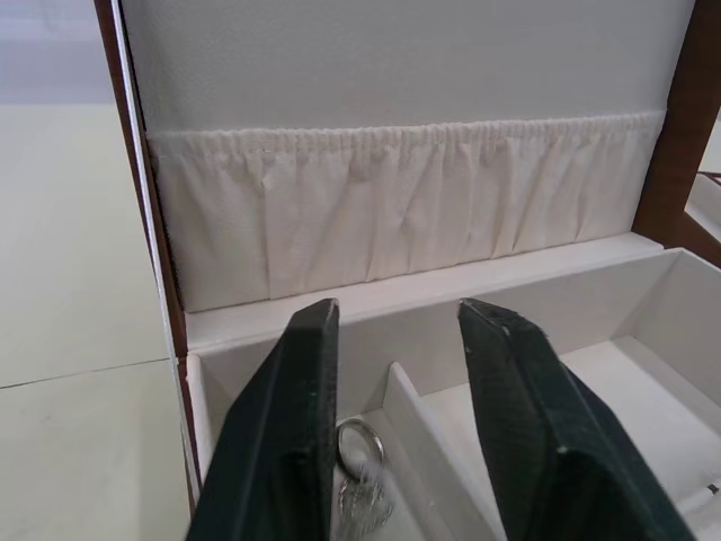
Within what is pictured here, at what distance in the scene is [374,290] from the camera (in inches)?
6.64

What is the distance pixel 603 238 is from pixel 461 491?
15.3 centimetres

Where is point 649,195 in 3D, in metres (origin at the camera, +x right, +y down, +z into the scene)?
(0.142, -0.036, 0.217)

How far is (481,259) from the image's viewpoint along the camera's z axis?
0.196m

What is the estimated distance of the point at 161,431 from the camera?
17.3 cm

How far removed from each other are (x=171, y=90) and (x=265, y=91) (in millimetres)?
27

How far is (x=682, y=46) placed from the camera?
19.2cm

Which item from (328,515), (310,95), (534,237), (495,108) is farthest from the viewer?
(534,237)

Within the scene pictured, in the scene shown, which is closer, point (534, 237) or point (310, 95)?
point (310, 95)

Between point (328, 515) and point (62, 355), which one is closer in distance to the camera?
point (328, 515)

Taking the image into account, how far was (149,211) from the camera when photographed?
4.78 inches

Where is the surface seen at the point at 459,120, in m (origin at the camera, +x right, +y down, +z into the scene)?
(0.036, -0.056, 0.167)

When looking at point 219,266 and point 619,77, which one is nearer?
point 219,266

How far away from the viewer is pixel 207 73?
128 mm

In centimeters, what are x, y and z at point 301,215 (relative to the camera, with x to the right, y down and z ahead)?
(-2.1, -1.9, 15.4)

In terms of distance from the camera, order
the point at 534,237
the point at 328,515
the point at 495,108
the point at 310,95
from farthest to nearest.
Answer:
the point at 534,237 → the point at 495,108 → the point at 310,95 → the point at 328,515

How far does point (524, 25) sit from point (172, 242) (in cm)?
14.7

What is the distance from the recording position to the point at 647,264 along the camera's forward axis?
208 mm

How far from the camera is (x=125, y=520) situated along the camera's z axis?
145mm

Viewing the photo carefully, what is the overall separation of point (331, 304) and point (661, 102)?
20.0 cm

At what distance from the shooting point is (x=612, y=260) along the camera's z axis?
20.0cm

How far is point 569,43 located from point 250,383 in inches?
7.11

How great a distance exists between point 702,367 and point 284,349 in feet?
0.696
